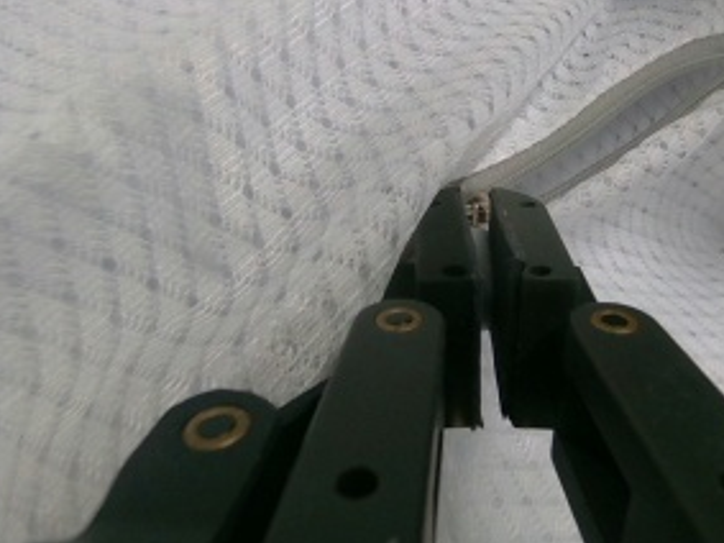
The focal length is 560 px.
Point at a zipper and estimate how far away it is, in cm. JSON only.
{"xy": [661, 93], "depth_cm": 15.4}
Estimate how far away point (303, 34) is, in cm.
12.0
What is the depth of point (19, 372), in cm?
8.5
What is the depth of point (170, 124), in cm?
10.2
